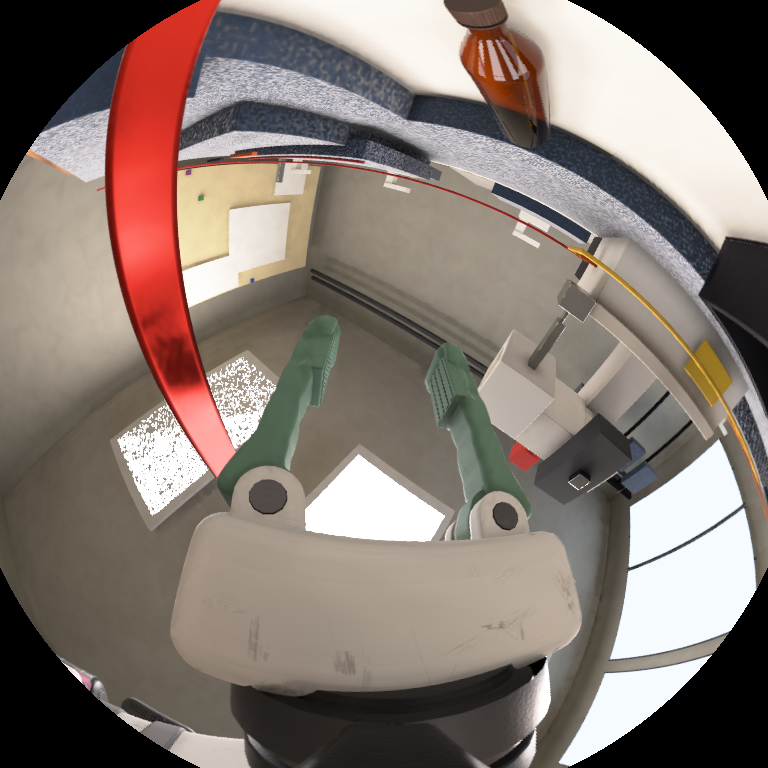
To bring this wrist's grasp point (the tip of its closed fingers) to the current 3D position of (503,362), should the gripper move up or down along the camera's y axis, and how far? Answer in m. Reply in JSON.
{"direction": "up", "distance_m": 0.027}

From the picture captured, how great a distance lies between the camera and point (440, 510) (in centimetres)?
299.3

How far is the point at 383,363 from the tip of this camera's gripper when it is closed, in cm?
496.9

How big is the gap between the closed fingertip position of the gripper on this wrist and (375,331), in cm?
556.2

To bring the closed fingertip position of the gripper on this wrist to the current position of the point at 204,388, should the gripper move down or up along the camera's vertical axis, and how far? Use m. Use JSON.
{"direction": "down", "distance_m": 0.017}

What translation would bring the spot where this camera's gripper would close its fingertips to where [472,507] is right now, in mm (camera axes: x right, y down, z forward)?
(27, 54, -65)

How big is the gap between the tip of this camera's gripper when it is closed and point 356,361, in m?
4.845

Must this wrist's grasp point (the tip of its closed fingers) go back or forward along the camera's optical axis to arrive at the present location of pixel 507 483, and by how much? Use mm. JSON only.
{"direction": "back", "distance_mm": 61}

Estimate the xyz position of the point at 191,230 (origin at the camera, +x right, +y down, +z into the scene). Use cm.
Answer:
(-262.9, -209.7, 235.8)

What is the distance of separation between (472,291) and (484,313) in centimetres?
42.4

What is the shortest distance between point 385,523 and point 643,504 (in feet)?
16.337

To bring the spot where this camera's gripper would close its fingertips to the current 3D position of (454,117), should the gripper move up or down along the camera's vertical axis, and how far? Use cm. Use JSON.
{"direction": "up", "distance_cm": 33.6}

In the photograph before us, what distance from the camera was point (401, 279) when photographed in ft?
14.959

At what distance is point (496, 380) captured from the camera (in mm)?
498

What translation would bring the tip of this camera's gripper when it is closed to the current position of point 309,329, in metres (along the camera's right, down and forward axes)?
(-0.035, -0.009, -0.022)

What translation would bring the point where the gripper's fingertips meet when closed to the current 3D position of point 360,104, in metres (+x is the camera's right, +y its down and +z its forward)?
(-0.031, -0.344, 0.052)

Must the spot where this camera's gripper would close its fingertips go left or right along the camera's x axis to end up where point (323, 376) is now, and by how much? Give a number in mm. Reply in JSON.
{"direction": "left", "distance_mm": 24}

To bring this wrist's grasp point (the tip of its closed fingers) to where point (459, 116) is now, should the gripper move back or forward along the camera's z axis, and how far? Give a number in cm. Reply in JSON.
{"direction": "forward", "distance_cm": 5.9}

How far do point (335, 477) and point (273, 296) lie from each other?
4.403 m

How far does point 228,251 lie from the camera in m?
3.109
